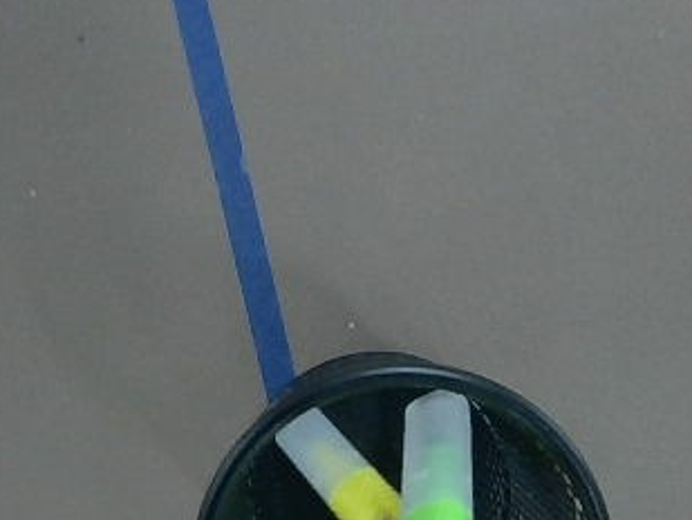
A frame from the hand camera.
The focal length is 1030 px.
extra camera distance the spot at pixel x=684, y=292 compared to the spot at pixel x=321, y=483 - 0.06 metres
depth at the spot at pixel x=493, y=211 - 0.31 metres
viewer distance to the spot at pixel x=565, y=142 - 0.31 metres
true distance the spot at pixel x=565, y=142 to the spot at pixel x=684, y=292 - 0.06 metres
